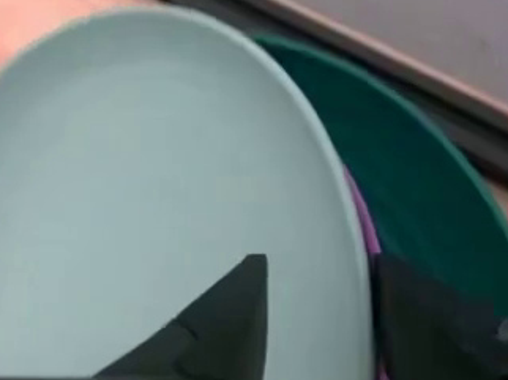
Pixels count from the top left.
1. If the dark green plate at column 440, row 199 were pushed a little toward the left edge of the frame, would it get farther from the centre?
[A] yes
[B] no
[B]
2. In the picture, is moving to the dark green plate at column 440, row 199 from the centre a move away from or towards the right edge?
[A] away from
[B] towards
[B]
